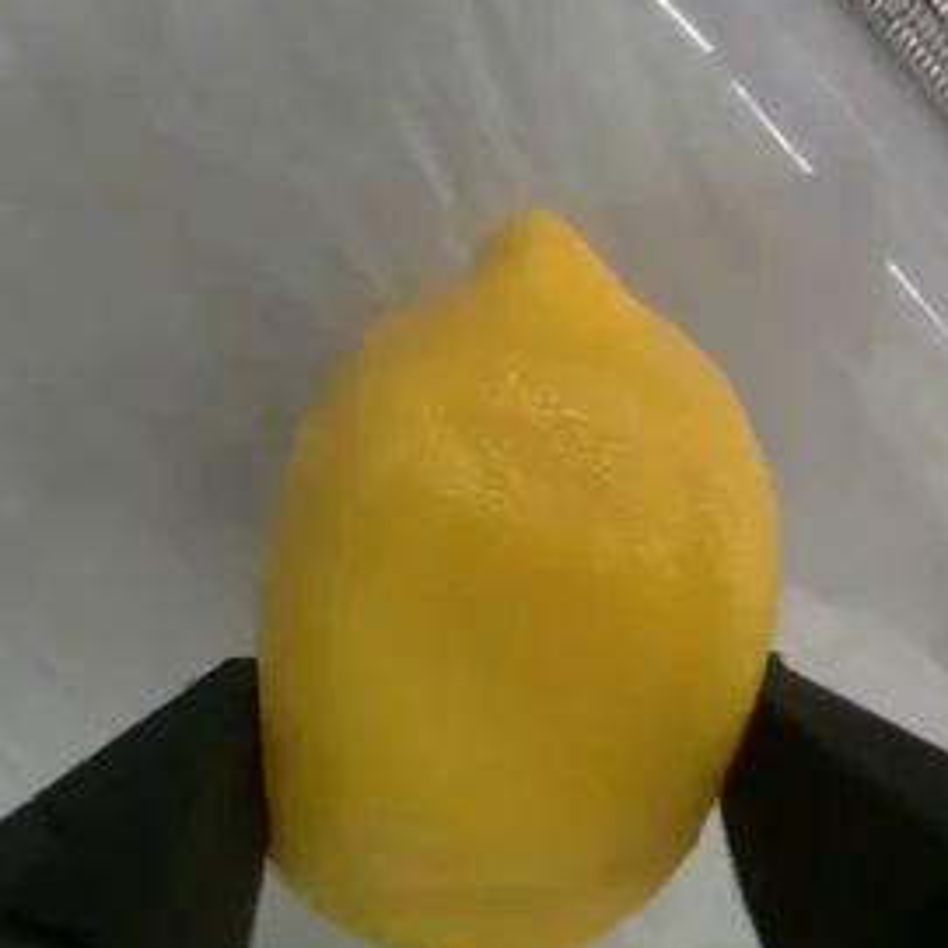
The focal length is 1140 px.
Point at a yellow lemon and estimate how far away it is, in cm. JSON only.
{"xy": [526, 536], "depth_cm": 9.0}
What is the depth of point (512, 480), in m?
0.09
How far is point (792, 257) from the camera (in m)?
0.12
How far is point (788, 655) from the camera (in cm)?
14.1
